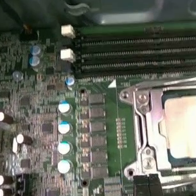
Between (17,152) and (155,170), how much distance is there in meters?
0.097

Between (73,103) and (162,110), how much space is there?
0.066 metres

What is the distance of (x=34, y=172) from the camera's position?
0.184 m

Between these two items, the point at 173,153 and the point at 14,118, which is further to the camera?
the point at 14,118

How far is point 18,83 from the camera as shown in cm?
20.4

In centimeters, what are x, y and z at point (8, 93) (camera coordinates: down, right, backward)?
(-0.4, -6.6, -20.1)

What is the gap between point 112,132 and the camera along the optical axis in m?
0.187

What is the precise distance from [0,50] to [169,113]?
0.142 m

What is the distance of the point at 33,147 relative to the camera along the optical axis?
0.189 meters

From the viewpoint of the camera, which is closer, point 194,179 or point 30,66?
point 194,179

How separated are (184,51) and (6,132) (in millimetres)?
148

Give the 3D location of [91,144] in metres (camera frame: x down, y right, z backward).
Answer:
(0.032, -0.004, -0.180)

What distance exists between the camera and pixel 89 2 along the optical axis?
191mm

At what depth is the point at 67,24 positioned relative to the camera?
213mm

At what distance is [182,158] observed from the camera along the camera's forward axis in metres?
0.173

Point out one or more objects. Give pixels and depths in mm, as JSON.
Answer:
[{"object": "cpu cover", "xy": [146, 116], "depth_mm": 182}]

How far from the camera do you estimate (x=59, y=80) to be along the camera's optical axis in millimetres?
201

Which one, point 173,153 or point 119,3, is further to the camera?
point 119,3
